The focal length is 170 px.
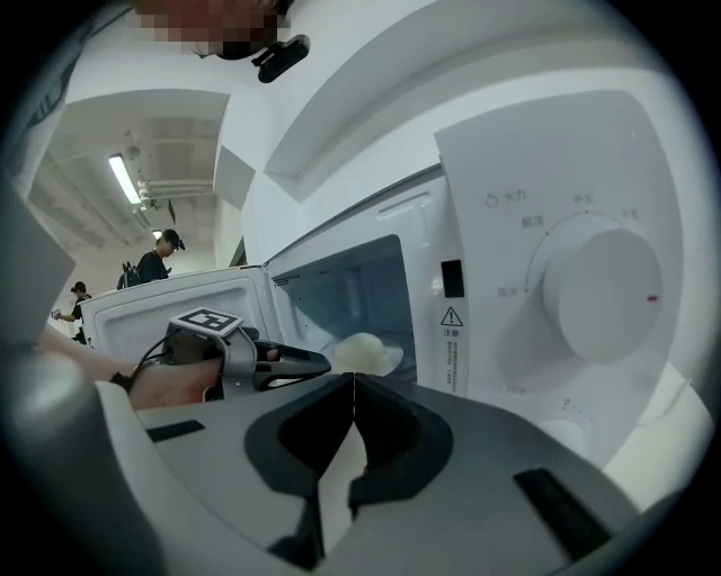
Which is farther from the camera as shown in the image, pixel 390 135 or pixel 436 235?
pixel 390 135

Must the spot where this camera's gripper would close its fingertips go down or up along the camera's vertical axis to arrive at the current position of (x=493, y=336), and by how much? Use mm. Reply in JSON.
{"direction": "up", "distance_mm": 32}

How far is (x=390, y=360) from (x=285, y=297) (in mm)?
229

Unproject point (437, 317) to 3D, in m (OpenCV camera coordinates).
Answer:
(0.050, 0.020, 0.104)

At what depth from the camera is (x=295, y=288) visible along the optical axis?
346 millimetres

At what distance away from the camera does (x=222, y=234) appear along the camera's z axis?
1.69m

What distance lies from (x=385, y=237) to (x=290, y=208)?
70.9 cm

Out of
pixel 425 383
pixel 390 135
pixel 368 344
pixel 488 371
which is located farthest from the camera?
pixel 390 135

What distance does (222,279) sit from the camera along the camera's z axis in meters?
0.25

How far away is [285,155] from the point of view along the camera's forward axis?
0.53 meters

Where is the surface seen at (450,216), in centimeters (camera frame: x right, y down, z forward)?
(5.1, -4.0, 8.6)

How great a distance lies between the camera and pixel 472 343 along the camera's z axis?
0.220ft

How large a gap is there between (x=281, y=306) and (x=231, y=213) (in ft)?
4.96

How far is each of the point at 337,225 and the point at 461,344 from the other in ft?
0.44

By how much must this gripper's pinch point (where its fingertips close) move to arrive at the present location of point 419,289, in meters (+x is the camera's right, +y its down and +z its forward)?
(0.046, -0.051, 0.003)

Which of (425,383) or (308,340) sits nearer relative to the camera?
(425,383)

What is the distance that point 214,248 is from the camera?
236.2 centimetres

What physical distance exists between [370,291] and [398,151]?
0.38 meters

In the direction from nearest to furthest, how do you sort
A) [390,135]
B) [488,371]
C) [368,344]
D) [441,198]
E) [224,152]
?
[488,371], [441,198], [368,344], [390,135], [224,152]

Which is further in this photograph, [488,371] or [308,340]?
[308,340]

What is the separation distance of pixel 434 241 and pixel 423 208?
0.02 metres

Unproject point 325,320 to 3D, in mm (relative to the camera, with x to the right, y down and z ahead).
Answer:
(-86, 83, 408)

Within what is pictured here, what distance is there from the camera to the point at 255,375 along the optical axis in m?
0.15

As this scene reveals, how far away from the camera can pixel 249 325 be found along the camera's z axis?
0.920 feet

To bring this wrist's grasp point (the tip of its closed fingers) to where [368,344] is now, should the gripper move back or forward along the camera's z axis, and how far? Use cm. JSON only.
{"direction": "forward", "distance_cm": 15.8}

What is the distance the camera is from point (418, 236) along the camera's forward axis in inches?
4.02

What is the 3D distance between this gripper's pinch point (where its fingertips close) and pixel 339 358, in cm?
17.5
